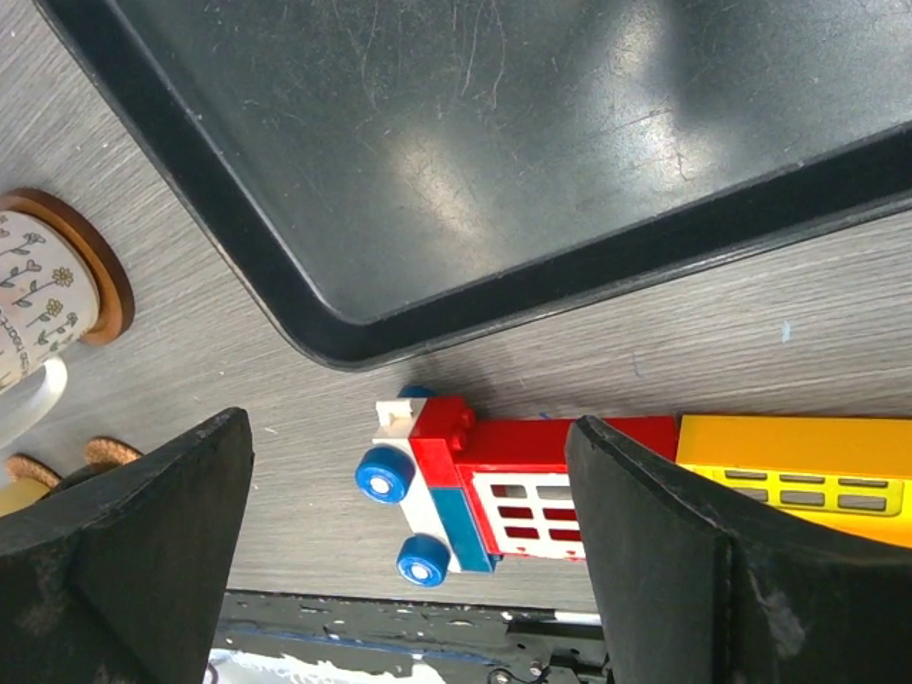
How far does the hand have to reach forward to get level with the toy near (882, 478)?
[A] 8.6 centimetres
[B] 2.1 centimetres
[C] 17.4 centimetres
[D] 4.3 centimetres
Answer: [B]
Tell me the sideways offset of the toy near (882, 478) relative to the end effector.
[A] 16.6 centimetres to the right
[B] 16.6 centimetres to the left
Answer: [A]
